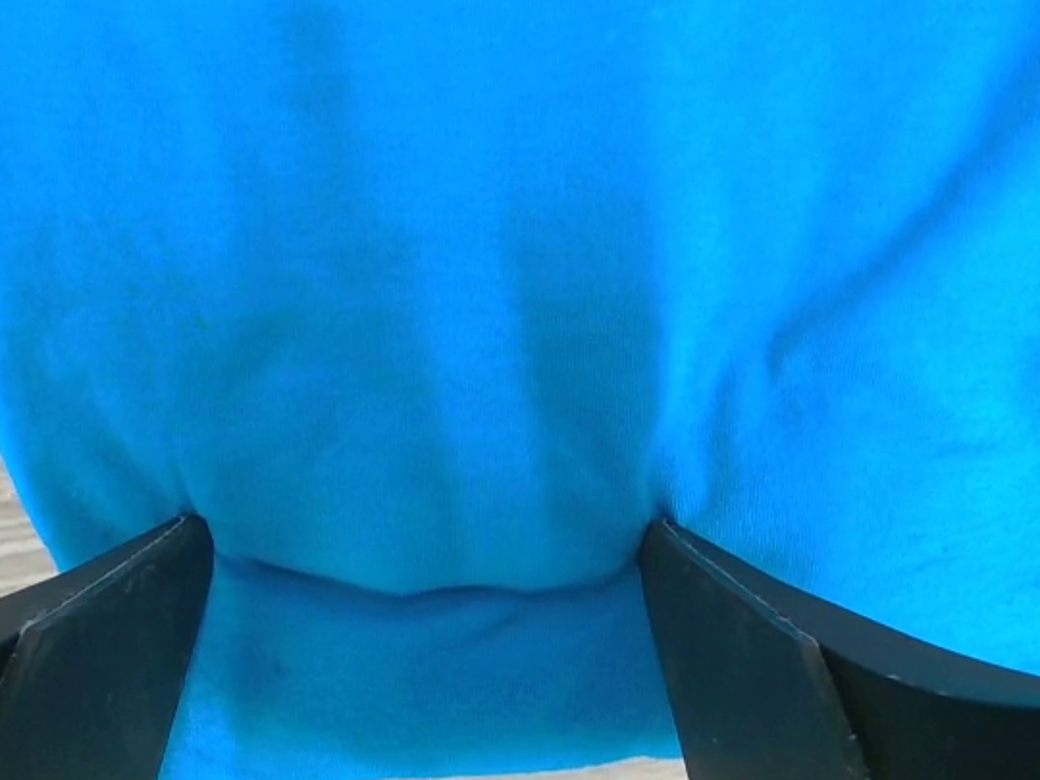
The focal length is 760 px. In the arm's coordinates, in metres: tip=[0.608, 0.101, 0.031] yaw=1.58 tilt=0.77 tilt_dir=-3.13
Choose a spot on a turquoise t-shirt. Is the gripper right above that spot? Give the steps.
Turquoise t-shirt: pixel (434, 287)
Going straight down, the gripper lands at: (420, 536)
Offset right in the picture ~ 0.002 m
Offset up in the picture ~ 0.048 m
Picture right, in the arm's axes = (cos(yaw), sin(yaw)) = (cos(1.58), sin(1.58)) = (-0.009, 1.000)
Picture up, in the arm's axes = (-sin(yaw), cos(yaw)) = (-1.000, -0.009)
Move = offset right * picture right + offset up * picture up = 0.002 * (-0.009, 1.000) + 0.048 * (-1.000, -0.009) = (-0.048, 0.002) m
New position = tip + move = (0.608, 0.101) + (-0.048, 0.002) = (0.560, 0.103) m
Distance to move = sqrt((-0.048)**2 + 0.002**2) = 0.048 m
Lined up (within 0.02 m)? 0.048 >= 0.02, so no
